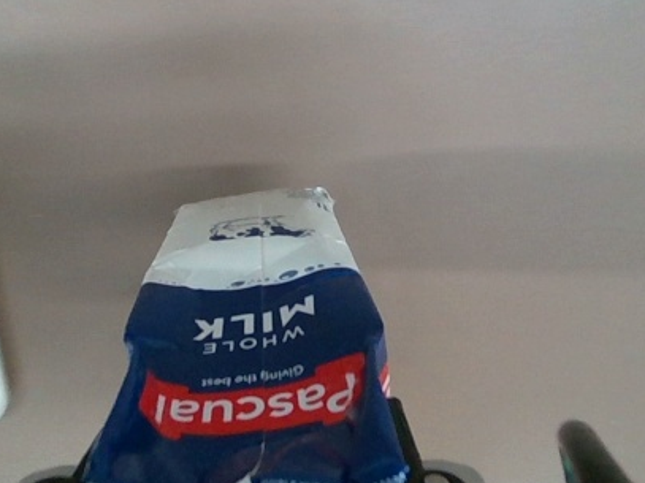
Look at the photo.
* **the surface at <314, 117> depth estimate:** 38 cm.
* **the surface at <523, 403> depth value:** 46 cm.
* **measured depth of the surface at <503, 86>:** 37 cm.
